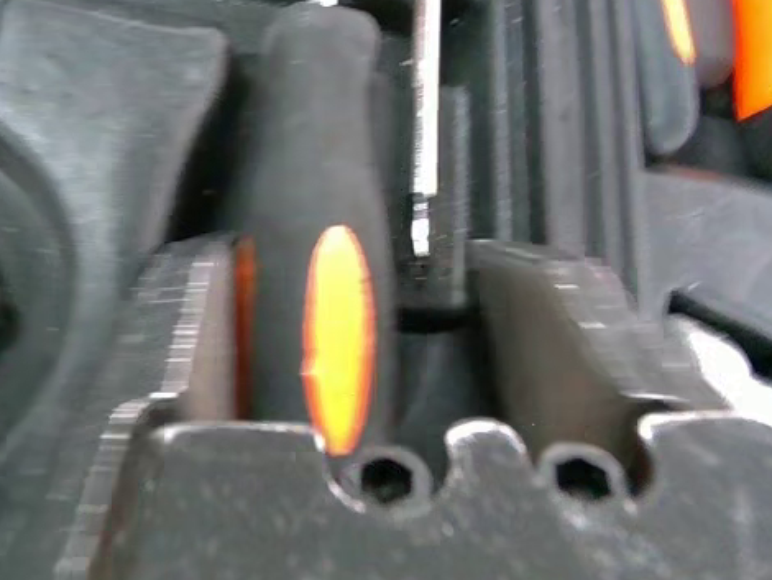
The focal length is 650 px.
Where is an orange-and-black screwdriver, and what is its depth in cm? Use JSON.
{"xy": [316, 265], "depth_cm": 8.2}
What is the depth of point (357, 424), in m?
0.078
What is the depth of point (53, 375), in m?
0.081
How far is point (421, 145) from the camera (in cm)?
11.5
